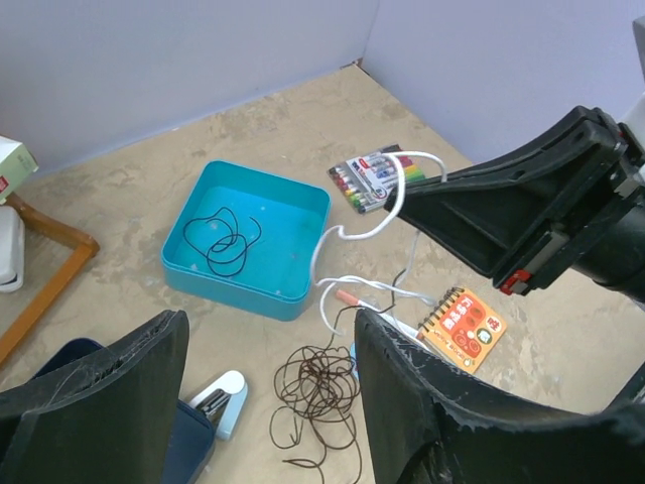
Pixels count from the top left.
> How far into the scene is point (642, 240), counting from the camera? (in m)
Roughly 0.239 meters.
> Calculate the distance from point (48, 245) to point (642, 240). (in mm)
~608 millimeters
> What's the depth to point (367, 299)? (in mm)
The depth is 590 millimeters.
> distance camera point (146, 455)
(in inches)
4.0 inches or so.
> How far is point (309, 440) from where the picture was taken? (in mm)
Estimated at 475 millimeters.
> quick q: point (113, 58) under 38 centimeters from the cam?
No.
